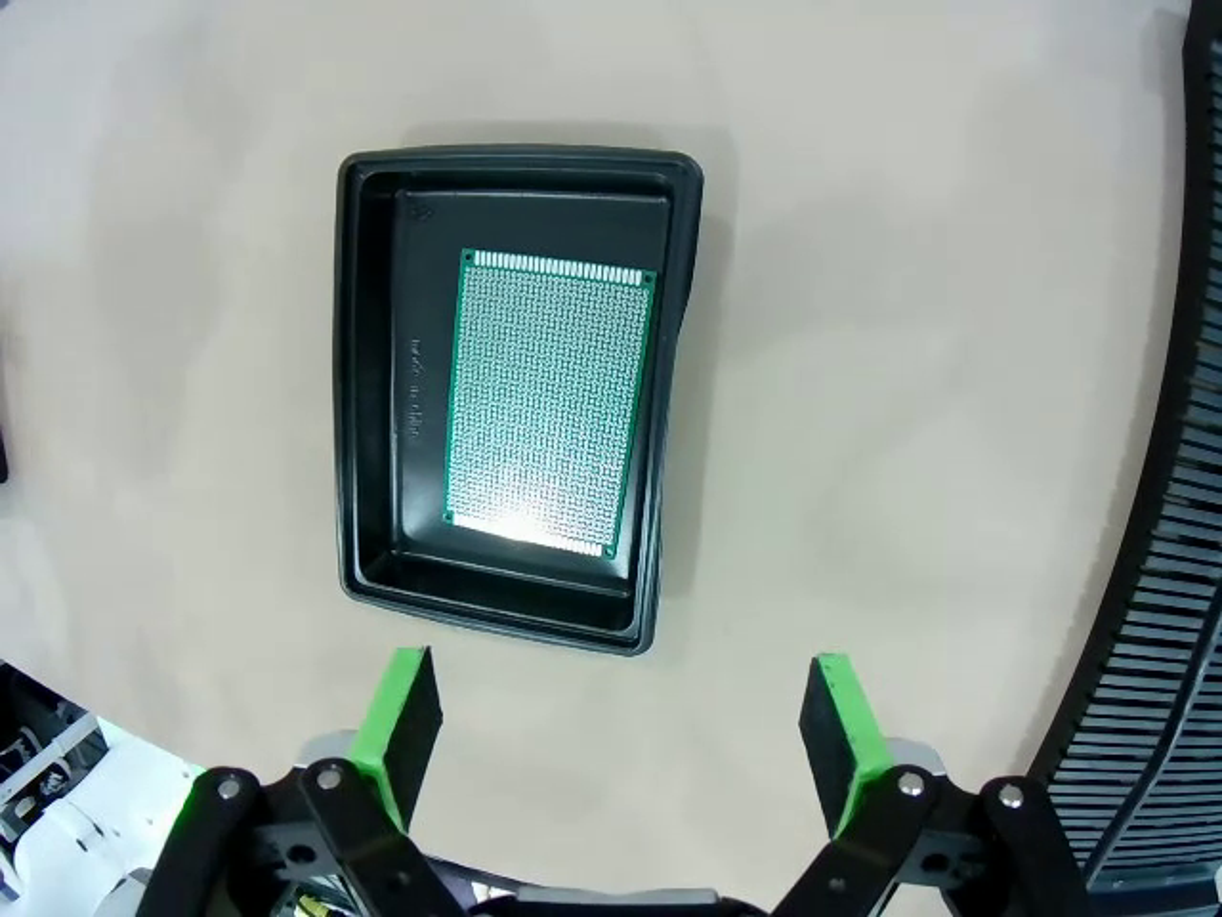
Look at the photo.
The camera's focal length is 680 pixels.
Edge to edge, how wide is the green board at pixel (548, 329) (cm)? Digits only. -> 7.9
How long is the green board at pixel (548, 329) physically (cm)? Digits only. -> 11.9
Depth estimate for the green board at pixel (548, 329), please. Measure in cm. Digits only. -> 26.5
